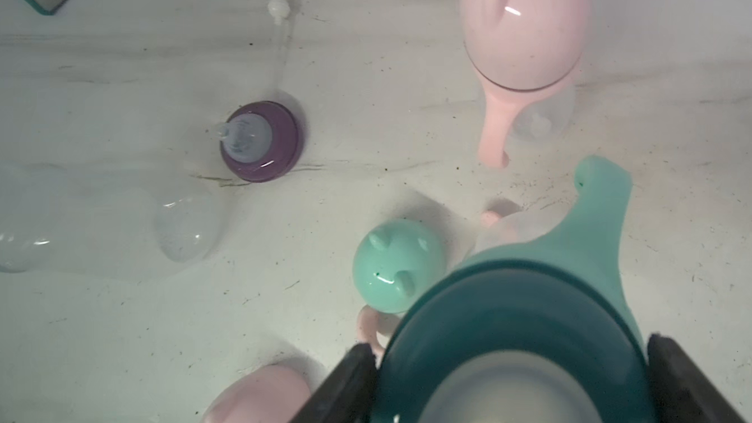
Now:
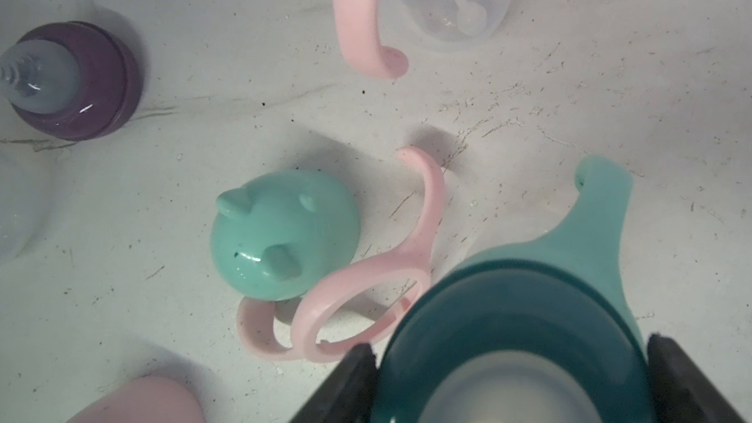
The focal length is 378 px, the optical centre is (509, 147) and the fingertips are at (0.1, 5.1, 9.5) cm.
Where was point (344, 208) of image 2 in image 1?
[439, 251]
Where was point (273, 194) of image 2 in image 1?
[402, 235]
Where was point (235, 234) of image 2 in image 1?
[375, 261]
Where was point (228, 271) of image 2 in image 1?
[364, 287]
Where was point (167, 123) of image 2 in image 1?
[316, 176]
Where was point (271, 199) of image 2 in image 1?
[401, 239]
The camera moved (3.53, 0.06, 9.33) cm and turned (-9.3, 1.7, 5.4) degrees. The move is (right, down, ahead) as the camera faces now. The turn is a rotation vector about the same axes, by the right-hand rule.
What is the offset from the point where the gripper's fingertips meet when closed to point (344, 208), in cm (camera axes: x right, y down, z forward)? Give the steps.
In image 1: (439, 251)
Lens distortion: small
Without the rotation = (439, 251) rotated by (9.3, -1.7, -5.4) degrees = (437, 194)
Disparity in x = 437 − 344 = 93 px
Pixels from centre = 437 − 509 = -72 px
Depth = (focal length × move right − pixels from centre × move ahead) ÷ disparity = (378 × 3.53 − (-72) × 9.33) ÷ 93 = (1334.34 − (-671.76)) ÷ 93 = 2006.1 ÷ 93 = 21.6 cm
Right of the camera ≈ -9.4 cm
Down from the camera ≈ 3.2 cm
Offset = (right, down, depth) − fingertips = (-9.4, 3.2, 21.6) − (0.1, 5.1, 9.5) = (-9.5, -1.9, 12.1) cm
If I closed now, would that point be between the fingertips? no
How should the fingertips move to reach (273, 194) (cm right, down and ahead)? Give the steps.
In image 1: (402, 235)
Lens distortion: small
Without the rotation = (402, 235) rotated by (9.3, -1.7, -5.4) degrees = (399, 183)
Disparity in x = 399 − 273 = 126 px
Pixels from centre = 399 − 509 = -110 px
Depth = (focal length × move right − pixels from centre × move ahead) ÷ disparity = (378 × 3.53 − (-110) × 9.33) ÷ 126 = (1334.34 − (-1026.3)) ÷ 126 = 2360.64 ÷ 126 = 18.7 cm
Right of the camera = (x − centre x) × depth ÷ focal length = (273 − 509) × 18.7 ÷ 378 = -11.7 cm
Down from the camera = (y − centre y) × depth ÷ focal length = (194 − 147) × 18.7 ÷ 378 = 2.3 cm
Offset = (right, down, depth) − fingertips = (-11.7, 2.3, 18.7) − (0.1, 5.1, 9.5) = (-11.8, -2.8, 9.2) cm
If I closed now, would that point be between the fingertips? no
